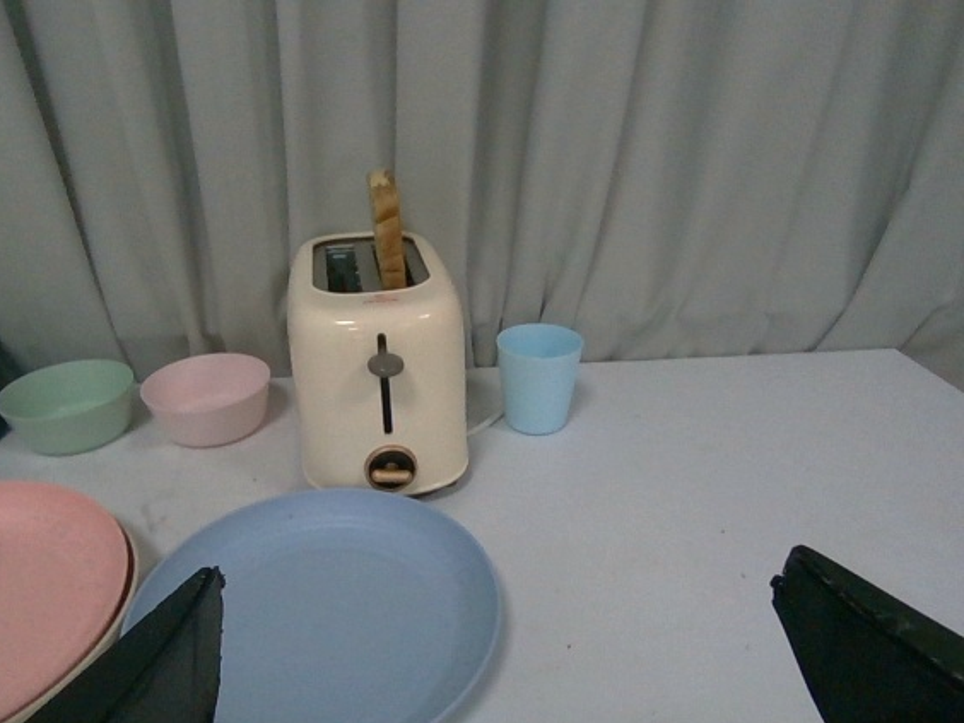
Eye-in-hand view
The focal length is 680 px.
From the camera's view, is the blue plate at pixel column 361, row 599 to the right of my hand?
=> No.
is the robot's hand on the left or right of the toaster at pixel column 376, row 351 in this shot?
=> right
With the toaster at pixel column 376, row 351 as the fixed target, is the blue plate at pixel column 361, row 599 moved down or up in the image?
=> up
